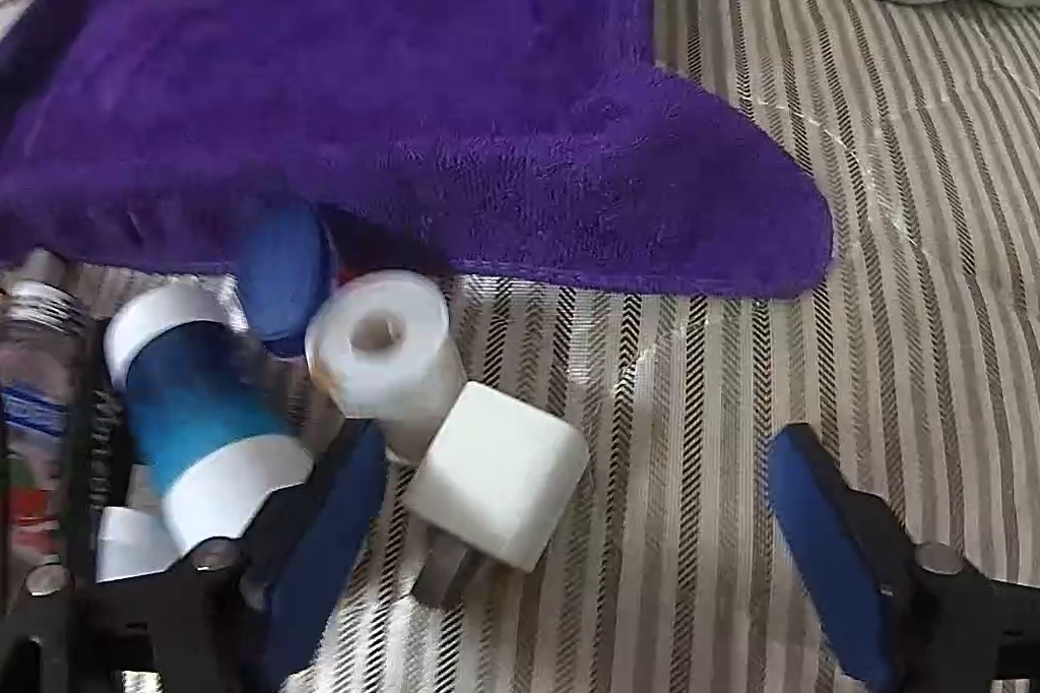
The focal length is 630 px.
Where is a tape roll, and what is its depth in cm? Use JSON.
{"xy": [381, 352], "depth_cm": 11.9}
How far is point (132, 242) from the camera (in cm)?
15.5
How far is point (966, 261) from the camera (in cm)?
15.2
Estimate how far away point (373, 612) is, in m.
0.116
